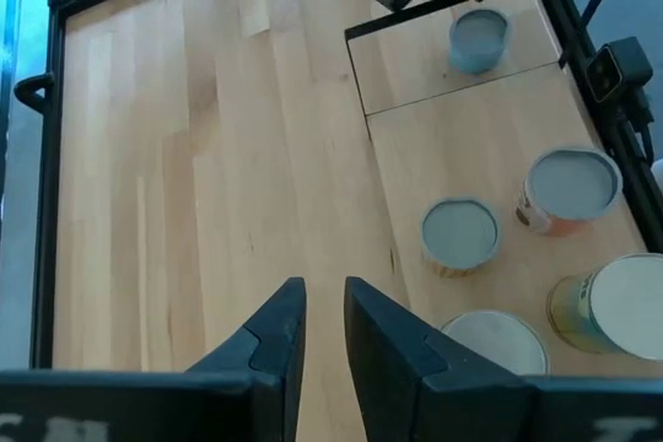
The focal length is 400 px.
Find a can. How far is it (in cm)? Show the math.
Position in the image: (572, 184)
Edges: (545, 153), (585, 222)
Apparent span = sqrt((585 - 545)^2 + (222 - 153)^2) = 80 px
True span ≈ 6.2 cm
Depth = focal length * true span / apparent span = 400 * 6.2 / 80 = 31.0 cm
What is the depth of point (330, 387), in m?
0.43
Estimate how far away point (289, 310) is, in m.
0.08
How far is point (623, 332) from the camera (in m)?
0.25
